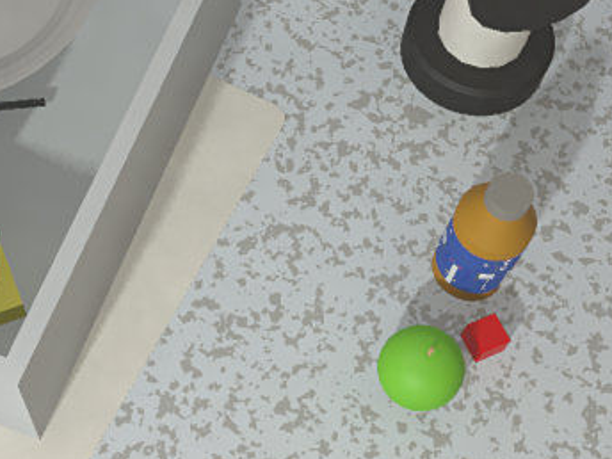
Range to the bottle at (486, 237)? Around 0.762 m
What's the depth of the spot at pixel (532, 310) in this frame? Around 0.842 m
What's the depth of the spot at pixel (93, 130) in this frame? Around 0.868 m
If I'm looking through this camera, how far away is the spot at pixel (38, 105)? Around 0.864 m
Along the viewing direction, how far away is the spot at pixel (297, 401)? Around 0.791 m
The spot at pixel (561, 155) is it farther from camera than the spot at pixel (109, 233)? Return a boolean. True
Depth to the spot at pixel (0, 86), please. Around 0.740 m
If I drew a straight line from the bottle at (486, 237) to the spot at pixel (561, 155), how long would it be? Around 0.176 m
